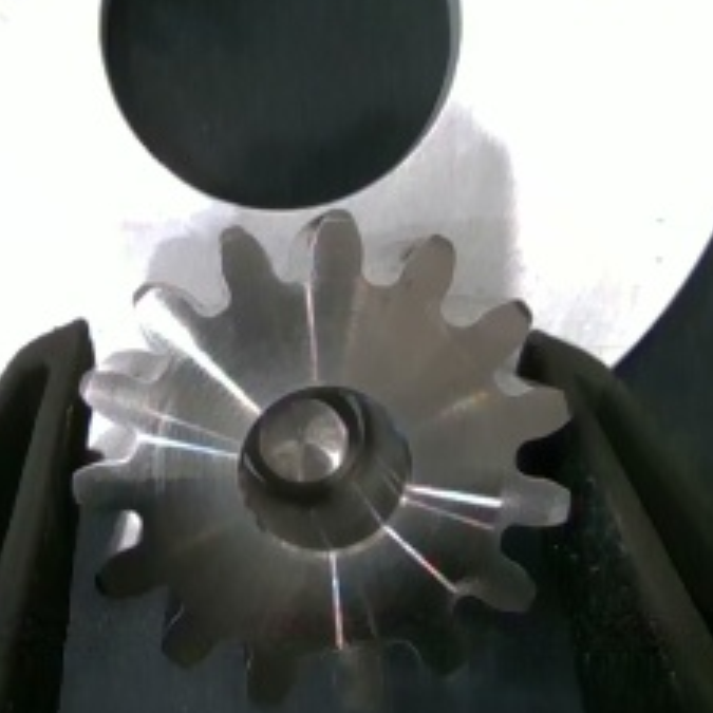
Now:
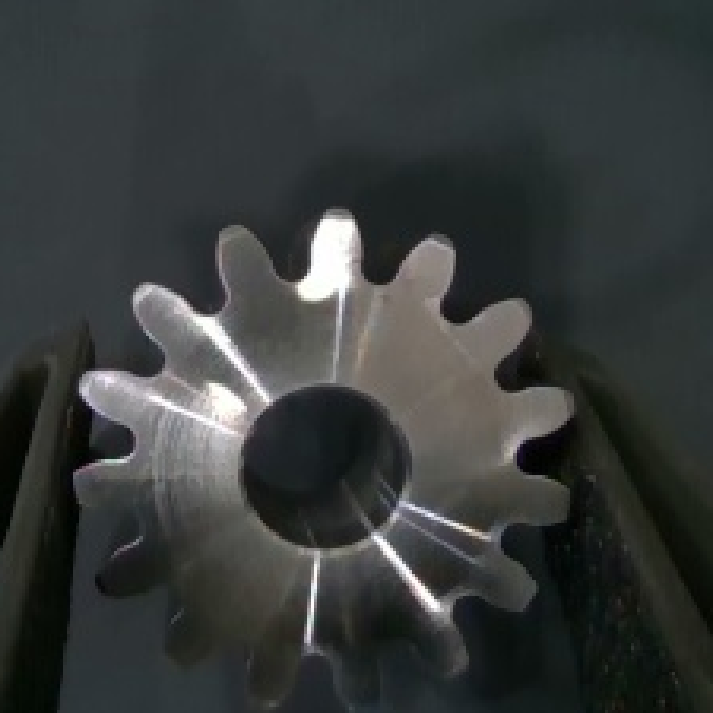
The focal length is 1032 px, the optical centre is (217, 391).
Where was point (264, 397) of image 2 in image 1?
moved
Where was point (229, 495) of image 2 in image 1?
moved
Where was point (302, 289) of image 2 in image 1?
moved
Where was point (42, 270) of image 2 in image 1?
out of view
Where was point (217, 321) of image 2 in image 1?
moved
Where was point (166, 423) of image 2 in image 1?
moved
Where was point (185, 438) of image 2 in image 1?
moved
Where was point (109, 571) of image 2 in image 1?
on the gripper
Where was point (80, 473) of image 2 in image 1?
on the gripper
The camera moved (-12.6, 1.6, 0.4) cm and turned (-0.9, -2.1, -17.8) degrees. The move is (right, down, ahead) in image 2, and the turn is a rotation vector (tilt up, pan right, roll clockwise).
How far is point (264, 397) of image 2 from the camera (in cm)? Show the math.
Match in image 1: it moved, so can't triangulate
Estimated depth ~ 9.8 cm
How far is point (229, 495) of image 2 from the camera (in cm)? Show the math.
Match in image 1: it moved, so can't triangulate
Estimated depth ~ 9.9 cm
